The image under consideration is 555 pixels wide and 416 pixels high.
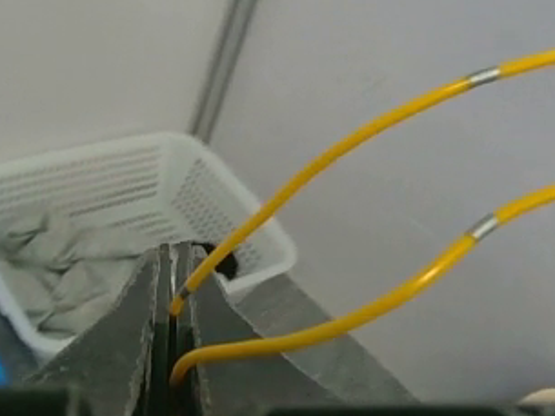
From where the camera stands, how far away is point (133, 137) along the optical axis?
921 millimetres

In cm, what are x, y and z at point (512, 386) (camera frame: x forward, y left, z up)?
(85.5, -26.1, -20.1)

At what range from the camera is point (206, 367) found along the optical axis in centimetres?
8.4

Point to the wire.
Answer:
(177,309)

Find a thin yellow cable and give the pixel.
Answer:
(390, 120)

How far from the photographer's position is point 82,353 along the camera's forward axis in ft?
0.29

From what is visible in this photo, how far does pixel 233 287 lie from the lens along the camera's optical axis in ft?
2.60

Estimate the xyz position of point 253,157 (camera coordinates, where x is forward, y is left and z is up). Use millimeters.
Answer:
(1016, 36, 73)

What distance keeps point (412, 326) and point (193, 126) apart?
41.5cm

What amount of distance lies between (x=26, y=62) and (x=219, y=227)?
0.33 m

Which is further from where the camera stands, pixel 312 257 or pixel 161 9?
pixel 312 257

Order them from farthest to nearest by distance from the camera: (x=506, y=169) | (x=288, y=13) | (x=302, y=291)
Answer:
(x=302, y=291) > (x=288, y=13) > (x=506, y=169)

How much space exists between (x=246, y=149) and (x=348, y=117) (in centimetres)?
18.7

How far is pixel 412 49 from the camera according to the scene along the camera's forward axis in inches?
31.86

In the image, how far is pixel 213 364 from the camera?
85 mm

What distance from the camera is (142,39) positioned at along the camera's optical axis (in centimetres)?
85.4

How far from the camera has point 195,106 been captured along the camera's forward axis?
102.4cm

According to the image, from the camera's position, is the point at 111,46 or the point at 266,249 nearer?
the point at 111,46

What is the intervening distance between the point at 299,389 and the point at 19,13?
0.70m
